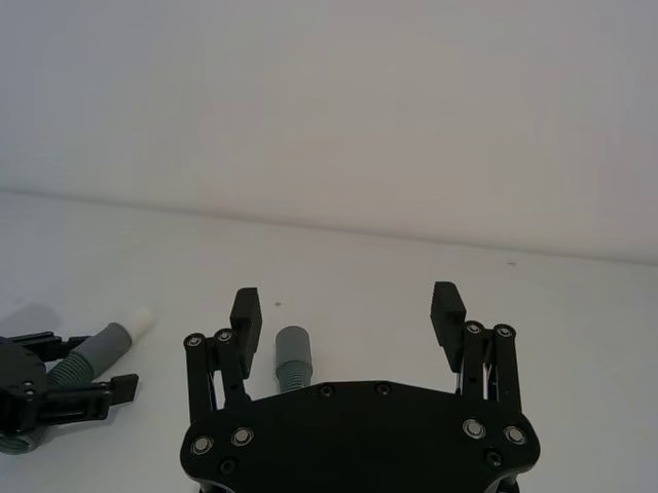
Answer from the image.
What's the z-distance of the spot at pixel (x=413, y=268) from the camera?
approximately 415 millimeters
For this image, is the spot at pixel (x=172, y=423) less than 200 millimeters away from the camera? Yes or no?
no
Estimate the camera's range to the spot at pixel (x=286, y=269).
approximately 406 millimeters
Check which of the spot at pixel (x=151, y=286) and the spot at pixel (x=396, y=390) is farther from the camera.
the spot at pixel (x=151, y=286)
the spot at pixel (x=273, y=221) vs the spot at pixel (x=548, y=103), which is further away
the spot at pixel (x=273, y=221)
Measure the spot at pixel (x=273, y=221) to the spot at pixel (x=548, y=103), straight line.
approximately 312 millimeters
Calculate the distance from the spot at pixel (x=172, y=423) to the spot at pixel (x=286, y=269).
approximately 181 millimeters
